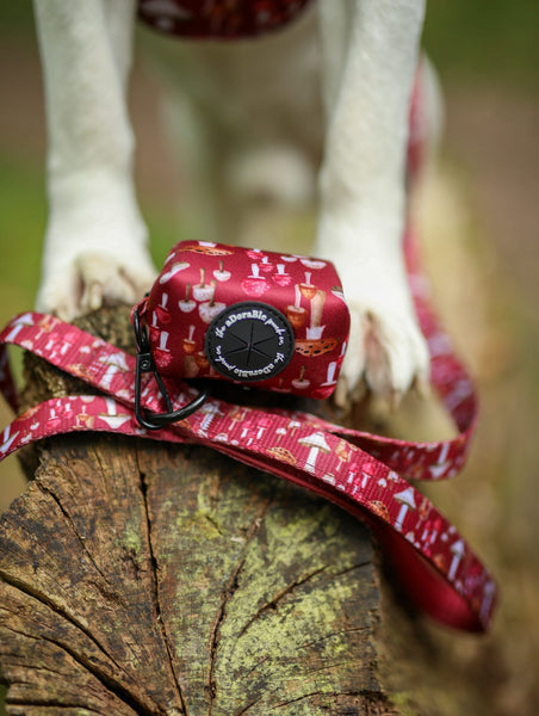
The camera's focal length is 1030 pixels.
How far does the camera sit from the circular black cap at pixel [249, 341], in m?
About 0.400 m from the camera.
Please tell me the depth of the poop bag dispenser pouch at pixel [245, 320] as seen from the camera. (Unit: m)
About 0.399 m.
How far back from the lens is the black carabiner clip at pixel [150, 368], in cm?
41.5 cm or so.
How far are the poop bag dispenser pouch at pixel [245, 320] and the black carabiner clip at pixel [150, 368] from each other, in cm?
The distance is about 4.5 cm.
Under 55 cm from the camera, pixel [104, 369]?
Yes
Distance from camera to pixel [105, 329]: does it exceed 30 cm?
Yes
